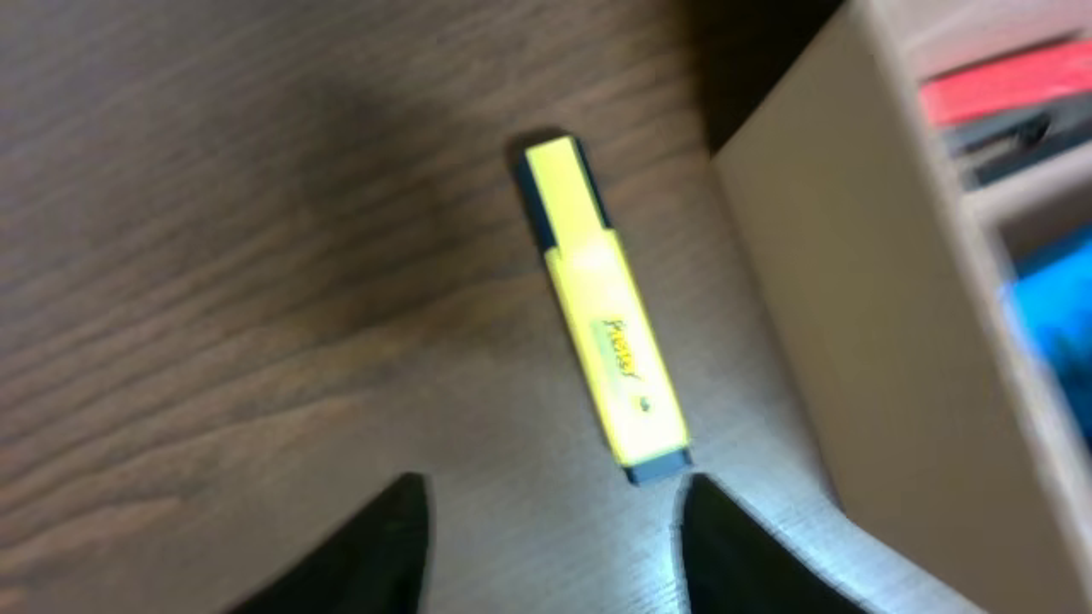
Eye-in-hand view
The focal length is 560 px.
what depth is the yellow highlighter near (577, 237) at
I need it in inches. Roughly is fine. 7 in
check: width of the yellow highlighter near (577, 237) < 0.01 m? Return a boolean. false
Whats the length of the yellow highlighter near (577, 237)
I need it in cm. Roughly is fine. 12 cm
